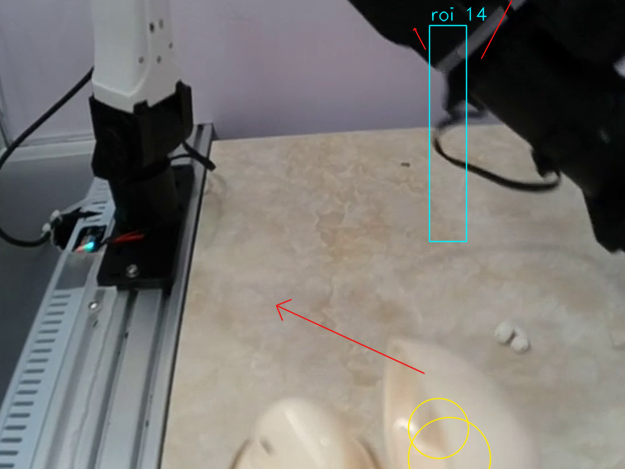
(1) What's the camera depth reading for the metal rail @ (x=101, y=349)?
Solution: 449 mm.
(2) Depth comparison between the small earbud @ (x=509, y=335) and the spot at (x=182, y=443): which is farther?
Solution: The small earbud @ (x=509, y=335).
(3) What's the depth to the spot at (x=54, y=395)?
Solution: 412 mm.
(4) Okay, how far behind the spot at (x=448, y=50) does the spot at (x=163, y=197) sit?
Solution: 262 mm.
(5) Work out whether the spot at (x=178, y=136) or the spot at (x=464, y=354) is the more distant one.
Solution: The spot at (x=178, y=136).
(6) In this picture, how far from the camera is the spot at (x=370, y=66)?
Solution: 731 mm.
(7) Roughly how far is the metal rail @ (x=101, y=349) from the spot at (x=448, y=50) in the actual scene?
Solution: 339 mm.
